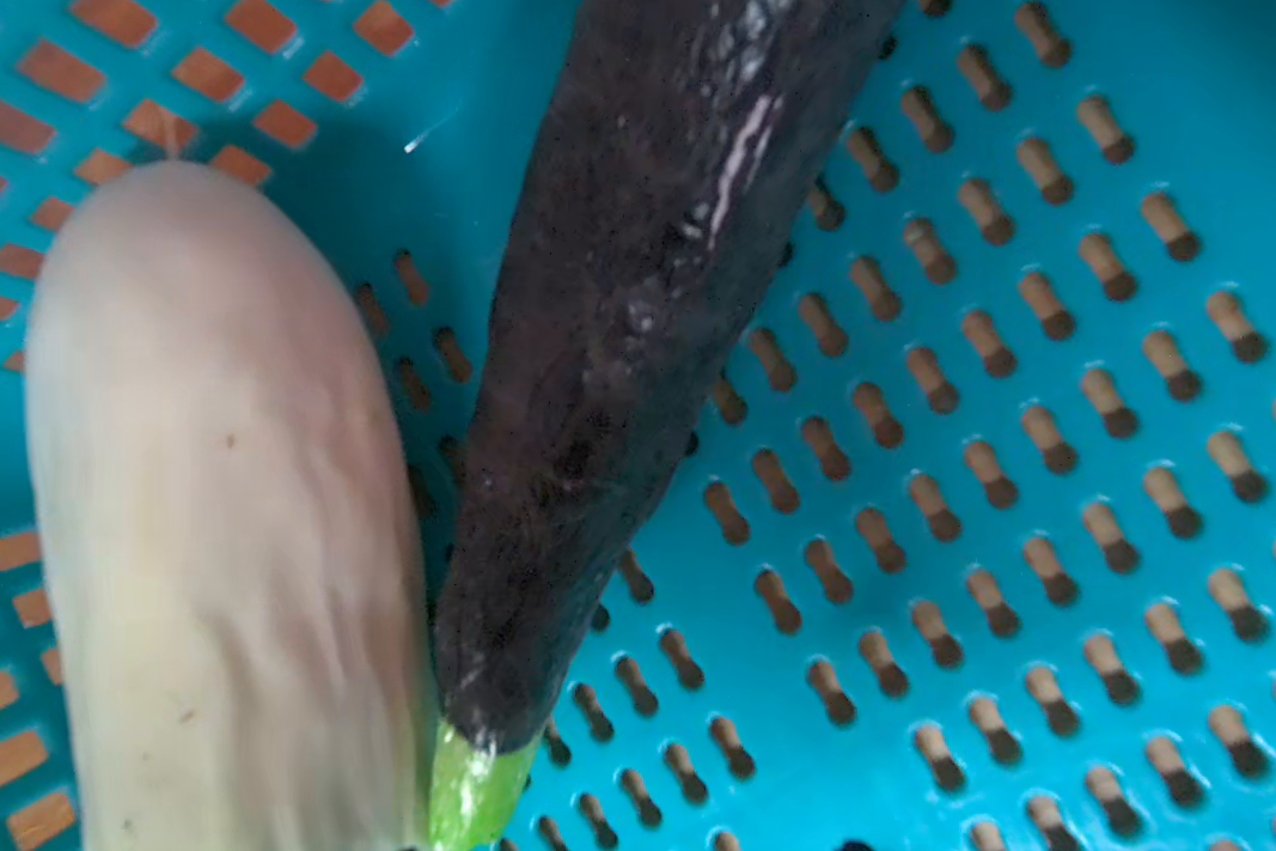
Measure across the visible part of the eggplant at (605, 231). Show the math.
Real size: about 3.3 cm
Endpoints: (522, 190), (757, 305)
Apparent size = sqrt((757 - 522)^2 + (305 - 190)^2) = 262 px
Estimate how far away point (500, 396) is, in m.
0.11
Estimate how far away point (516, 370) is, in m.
0.10
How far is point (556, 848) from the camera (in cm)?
14.1
